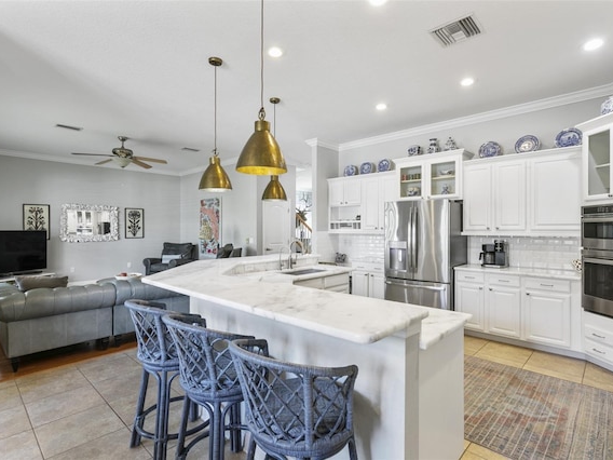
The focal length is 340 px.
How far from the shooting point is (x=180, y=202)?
9.32 meters

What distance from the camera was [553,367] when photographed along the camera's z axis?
131 inches

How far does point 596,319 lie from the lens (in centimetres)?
323

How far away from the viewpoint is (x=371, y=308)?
1535 mm

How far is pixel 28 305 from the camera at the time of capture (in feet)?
11.3

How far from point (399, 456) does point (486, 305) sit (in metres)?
3.11

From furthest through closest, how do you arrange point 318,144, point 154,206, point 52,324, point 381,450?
point 154,206
point 318,144
point 52,324
point 381,450

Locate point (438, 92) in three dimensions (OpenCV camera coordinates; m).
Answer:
(1.46, -1.52, 3.72)

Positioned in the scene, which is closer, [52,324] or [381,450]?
[381,450]

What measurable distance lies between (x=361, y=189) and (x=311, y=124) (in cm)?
134

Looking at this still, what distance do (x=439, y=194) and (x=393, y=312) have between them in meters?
3.59

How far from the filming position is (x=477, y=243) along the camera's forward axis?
14.9 feet

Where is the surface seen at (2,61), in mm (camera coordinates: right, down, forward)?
(-2715, -1512, 3141)

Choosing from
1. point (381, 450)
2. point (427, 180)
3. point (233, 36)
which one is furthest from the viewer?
point (427, 180)

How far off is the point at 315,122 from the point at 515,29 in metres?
2.69

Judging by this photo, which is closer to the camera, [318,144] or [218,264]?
[218,264]

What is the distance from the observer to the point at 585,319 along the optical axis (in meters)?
3.34

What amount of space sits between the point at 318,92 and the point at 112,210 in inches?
253

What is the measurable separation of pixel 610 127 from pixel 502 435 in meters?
2.87

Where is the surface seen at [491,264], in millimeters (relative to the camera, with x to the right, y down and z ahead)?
(2358, 432, 4261)

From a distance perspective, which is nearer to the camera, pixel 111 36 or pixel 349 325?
pixel 349 325

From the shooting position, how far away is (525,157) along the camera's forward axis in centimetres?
389

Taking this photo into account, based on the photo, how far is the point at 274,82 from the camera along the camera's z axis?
11.5 feet
